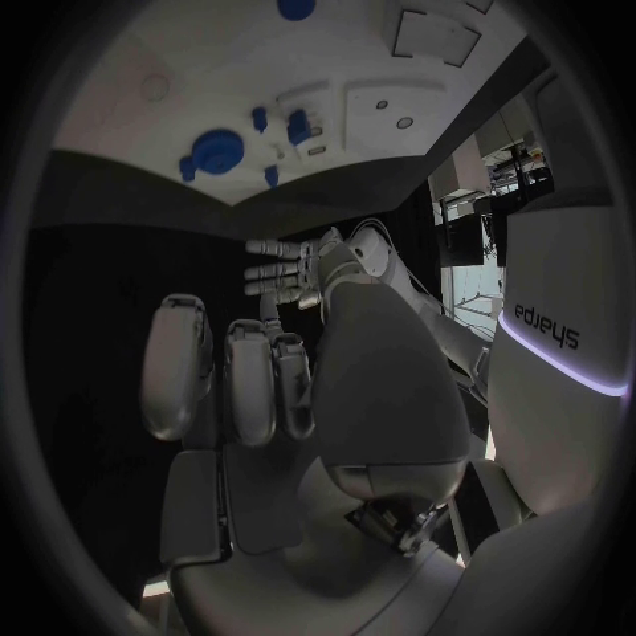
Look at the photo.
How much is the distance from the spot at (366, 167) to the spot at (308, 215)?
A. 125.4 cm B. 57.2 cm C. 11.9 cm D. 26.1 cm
D
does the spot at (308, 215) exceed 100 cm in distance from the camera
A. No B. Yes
A
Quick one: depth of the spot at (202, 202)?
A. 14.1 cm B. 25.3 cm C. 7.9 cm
B
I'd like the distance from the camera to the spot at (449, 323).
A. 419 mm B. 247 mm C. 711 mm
A
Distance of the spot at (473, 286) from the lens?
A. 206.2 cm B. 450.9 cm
A
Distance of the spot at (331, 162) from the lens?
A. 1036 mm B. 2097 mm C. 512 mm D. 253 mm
D
